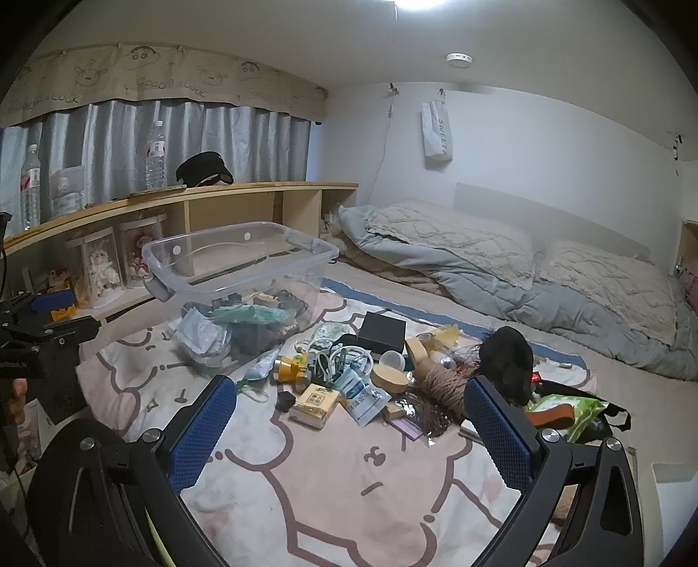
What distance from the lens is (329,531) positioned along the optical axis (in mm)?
215

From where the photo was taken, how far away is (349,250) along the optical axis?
42.80 inches

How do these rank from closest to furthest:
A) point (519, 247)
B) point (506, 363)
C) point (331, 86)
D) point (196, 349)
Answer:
1. point (506, 363)
2. point (196, 349)
3. point (519, 247)
4. point (331, 86)

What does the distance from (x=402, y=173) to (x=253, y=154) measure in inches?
30.71

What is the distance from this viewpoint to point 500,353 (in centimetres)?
39.1

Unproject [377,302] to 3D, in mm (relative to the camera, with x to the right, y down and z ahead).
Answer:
(75, 8, 791)

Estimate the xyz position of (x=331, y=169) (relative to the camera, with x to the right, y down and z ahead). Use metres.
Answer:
(-0.121, -0.795, 1.512)

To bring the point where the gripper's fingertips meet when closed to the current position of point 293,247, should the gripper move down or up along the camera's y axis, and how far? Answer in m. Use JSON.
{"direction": "up", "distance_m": 0.173}

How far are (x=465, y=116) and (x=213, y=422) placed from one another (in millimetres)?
1486

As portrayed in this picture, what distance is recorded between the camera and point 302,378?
0.434m

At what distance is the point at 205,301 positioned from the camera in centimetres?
34.0

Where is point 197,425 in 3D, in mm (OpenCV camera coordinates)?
(-52, 43, 73)

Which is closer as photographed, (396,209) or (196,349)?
(196,349)

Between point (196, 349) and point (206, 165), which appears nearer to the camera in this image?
point (196, 349)

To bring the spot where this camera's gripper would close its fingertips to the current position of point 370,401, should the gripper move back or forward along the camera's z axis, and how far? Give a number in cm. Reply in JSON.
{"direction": "forward", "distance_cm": 27.6}

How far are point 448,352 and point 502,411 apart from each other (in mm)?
446

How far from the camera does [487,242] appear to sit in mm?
866

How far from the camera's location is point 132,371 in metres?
0.364

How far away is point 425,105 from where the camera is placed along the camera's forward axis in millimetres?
1032

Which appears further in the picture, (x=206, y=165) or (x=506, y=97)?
(x=506, y=97)

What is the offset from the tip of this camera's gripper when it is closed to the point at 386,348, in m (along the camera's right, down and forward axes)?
(0.067, 0.058, 0.391)

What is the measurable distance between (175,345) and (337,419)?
37.3 centimetres

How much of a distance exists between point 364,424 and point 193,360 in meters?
0.350

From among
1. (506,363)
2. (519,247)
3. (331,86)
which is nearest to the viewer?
(506,363)

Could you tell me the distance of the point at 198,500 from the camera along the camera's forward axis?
21.4 cm

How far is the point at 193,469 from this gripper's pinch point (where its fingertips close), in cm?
8.6

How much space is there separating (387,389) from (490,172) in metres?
1.195
